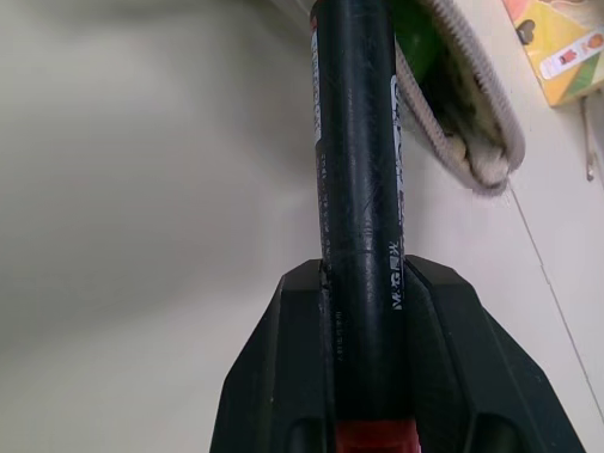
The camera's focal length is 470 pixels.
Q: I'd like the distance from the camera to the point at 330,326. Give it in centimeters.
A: The point at 330,326 lies at roughly 8 centimeters from the camera.
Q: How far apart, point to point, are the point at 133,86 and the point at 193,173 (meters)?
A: The distance of the point at 133,86 from the point at 193,173 is about 0.03 meters.
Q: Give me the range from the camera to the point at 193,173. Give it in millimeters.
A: The point at 193,173 lies at roughly 159 millimeters from the camera.
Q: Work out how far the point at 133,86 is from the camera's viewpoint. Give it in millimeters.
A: The z-distance from the camera to the point at 133,86 is 156 millimeters.
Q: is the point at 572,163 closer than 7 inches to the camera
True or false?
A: False
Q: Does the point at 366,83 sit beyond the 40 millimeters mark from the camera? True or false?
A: True
